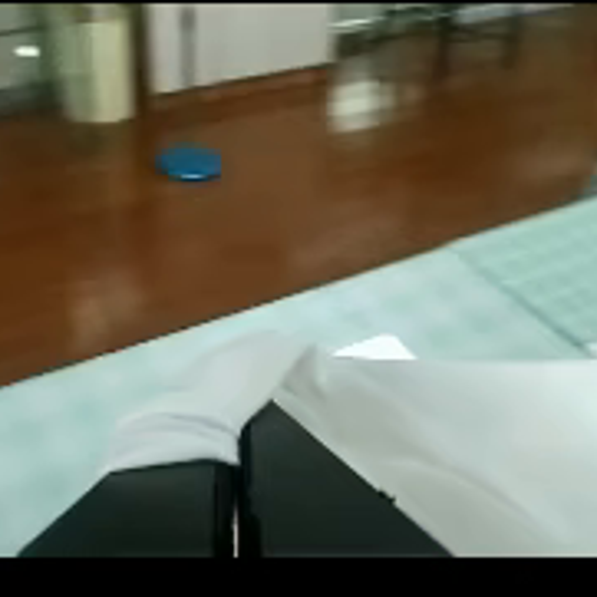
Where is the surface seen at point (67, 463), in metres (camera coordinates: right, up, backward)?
(-0.249, -0.178, -0.842)

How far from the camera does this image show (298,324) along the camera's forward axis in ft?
3.507

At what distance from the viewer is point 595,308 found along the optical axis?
3.960 ft

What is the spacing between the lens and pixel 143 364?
3.191 feet

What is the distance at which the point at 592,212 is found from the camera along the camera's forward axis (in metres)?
1.434

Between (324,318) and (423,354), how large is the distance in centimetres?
14.1

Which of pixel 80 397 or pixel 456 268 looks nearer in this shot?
pixel 80 397

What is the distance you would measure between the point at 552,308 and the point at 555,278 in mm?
81

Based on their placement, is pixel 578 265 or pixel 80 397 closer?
pixel 80 397

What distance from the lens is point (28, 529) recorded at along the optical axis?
774 mm

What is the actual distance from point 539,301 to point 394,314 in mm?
234

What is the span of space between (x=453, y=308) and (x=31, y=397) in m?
0.603

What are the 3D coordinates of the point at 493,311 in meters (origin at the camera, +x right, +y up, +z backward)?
(0.282, -0.019, -1.171)

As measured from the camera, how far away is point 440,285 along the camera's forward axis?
1207 millimetres

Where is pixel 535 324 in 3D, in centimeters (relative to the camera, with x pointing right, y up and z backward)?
(33.9, -3.8, -115.7)

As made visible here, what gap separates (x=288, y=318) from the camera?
3.534 ft

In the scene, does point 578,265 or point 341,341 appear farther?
point 578,265

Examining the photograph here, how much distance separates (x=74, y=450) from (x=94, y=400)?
7.5 centimetres

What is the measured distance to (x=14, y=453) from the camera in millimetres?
842

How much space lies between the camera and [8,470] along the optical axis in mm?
824

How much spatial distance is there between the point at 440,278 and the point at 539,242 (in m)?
0.225
